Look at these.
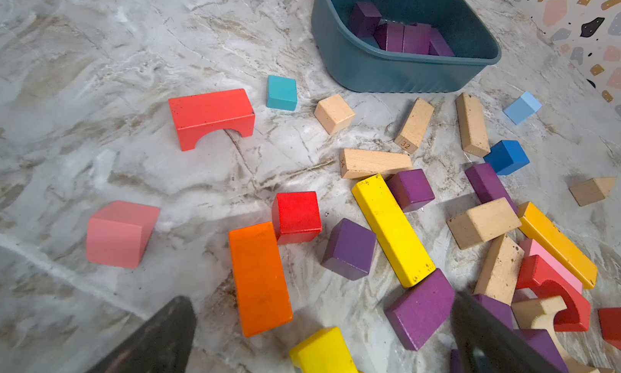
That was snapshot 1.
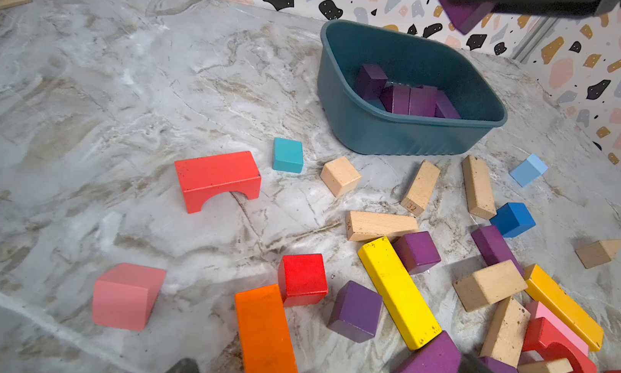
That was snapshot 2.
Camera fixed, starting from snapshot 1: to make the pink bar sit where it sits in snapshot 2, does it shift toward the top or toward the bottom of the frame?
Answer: toward the bottom
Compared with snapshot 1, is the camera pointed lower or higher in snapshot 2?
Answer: higher
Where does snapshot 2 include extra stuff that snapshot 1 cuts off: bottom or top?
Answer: top
